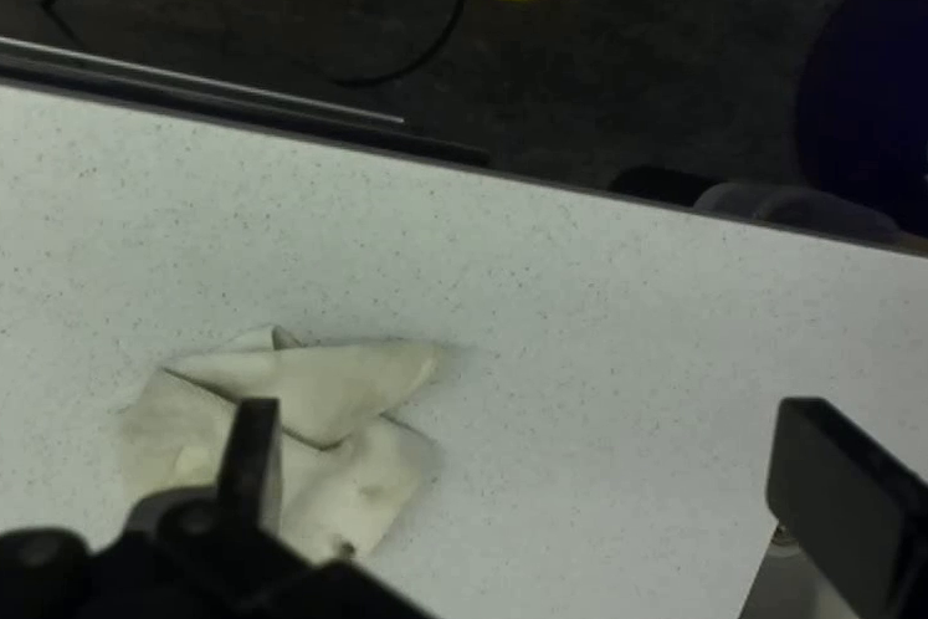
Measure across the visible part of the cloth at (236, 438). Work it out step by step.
Actual size ≈ 16.7 cm
Opposite edges: (122, 428), (432, 457)
Apparent size = √((432 - 122)² + (457 - 428)²) = 311 px
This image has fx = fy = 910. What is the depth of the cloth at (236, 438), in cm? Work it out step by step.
Distance from the camera = focal length × actual size / apparent size = 910 × 16.7 / 311 = 48.9 cm
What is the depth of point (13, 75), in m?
0.405
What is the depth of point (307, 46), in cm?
128.6
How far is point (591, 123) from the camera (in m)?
1.435
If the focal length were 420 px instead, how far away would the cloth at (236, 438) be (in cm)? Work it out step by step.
Distance from the camera = focal length × actual size / apparent size = 420 × 16.7 / 311 = 22.6 cm
